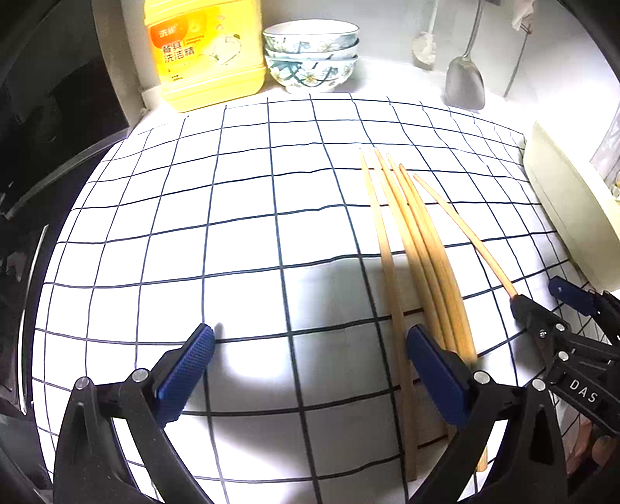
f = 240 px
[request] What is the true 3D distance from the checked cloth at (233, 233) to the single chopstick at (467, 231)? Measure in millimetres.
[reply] 169 mm.
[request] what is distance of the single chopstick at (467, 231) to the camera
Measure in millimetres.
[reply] 152 mm.
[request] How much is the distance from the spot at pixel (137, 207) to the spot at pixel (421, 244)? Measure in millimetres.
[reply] 217 mm.
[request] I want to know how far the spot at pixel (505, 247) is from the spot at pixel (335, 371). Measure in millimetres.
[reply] 168 mm.
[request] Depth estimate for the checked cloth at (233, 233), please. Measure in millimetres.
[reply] 145 mm.
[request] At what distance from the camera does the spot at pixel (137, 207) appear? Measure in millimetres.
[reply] 155 mm.
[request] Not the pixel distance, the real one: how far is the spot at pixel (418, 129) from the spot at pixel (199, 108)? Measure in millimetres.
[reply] 273 mm.
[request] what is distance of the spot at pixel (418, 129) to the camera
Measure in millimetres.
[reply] 217 mm.
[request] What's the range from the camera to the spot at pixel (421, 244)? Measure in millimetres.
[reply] 141 mm.
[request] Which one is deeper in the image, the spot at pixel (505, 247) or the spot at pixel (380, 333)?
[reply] The spot at pixel (505, 247).
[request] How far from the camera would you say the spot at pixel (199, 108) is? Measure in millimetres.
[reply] 243 mm.
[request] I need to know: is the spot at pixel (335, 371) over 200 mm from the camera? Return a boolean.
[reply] False
